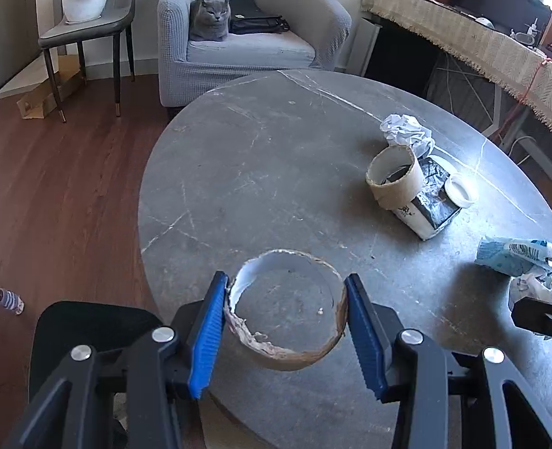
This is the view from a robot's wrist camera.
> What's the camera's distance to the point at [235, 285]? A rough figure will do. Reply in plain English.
From the lens, the point at [235, 285] is about 5 inches away.
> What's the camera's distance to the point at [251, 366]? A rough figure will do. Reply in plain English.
From the lens, the point at [251, 366] is about 5 inches away.
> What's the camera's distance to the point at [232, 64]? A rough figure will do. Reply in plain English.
From the lens, the point at [232, 64] is about 36 inches away.
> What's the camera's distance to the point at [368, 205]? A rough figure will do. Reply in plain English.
From the lens, the point at [368, 205] is about 8 inches away.
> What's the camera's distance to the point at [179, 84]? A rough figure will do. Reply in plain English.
From the lens, the point at [179, 84] is about 36 inches away.
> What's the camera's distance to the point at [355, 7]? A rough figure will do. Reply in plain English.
From the lens, the point at [355, 7] is about 51 inches away.
